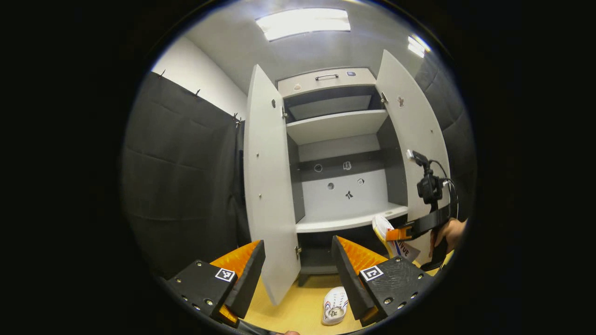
What's the distance from my viewpoint to the open cabinet @ (344, 153)? Answer in millimetres. Roughly is fine. Number only. 698
What's the distance from my viewpoint to the surface at (250, 264)? Answer in millimetres. Roughly is fine. Number only. 94
What's the distance from my viewpoint to the surface at (206, 231)? Answer in millimetres. Roughly is fine. Number only. 957
What's the distance from my viewpoint to the surface at (359, 90)? Answer in millimetres. Roughly is fine. Number only. 551
